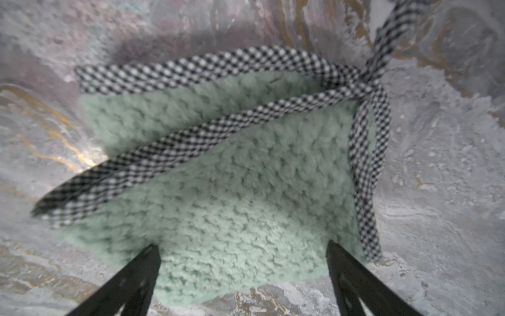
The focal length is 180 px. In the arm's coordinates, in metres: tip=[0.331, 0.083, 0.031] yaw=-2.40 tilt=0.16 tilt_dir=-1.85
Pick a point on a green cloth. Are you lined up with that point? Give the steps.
Green cloth: pixel (242, 215)
Where the gripper would land: (245, 248)
Error right in the picture ≈ -0.002 m
Error up in the picture ≈ 0.022 m
Picture right, in the arm's axes = (cos(yaw), sin(yaw)) = (cos(-2.40), sin(-2.40)) = (-0.737, -0.675)
Picture up, in the arm's axes = (-sin(yaw), cos(yaw)) = (0.675, -0.737)
Move = error right · picture right + error up · picture up = -0.002 · (-0.737, -0.675) + 0.022 · (0.675, -0.737) = (0.016, -0.015) m
Target = tip + move = (0.331, 0.083) + (0.016, -0.015) = (0.347, 0.068) m
Distance to move = √(0.016² + (-0.015)²) = 0.022 m
Lined up (within 0.02 m)? 0.022 ≥ 0.02, so no
